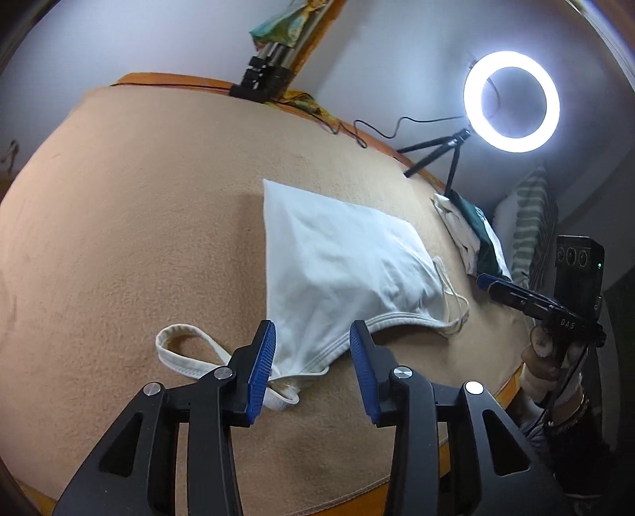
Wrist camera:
Guess how far the spot at [162, 186] is from the lens.
[A] 41.4 centimetres
[B] 27.3 centimetres
[C] 18.0 centimetres
[D] 11.8 centimetres
[C]
Guess how far the spot at [379, 147] is from the lens.
[A] 51.1 centimetres
[B] 117.2 centimetres
[C] 33.7 centimetres
[D] 77.4 centimetres
[A]
Guess how far the spot at [509, 357] is from the lens.
[A] 24.5 centimetres
[B] 35.0 centimetres
[B]
Guess how far the spot at [244, 217] is from the lens.
[A] 20.6 centimetres
[B] 3.7 centimetres
[C] 11.6 centimetres
[D] 6.6 centimetres
[A]
Guess how far the spot at [502, 247] is from the lens.
[A] 76.0 centimetres
[B] 21.6 centimetres
[C] 40.5 centimetres
[D] 142.6 centimetres
[A]
